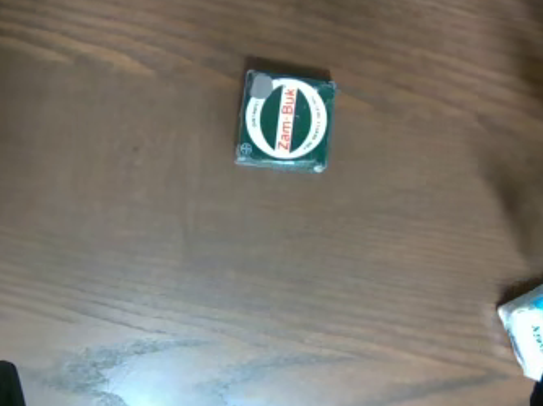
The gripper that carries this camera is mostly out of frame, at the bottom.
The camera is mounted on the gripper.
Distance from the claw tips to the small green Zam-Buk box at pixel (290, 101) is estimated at 289 millimetres.
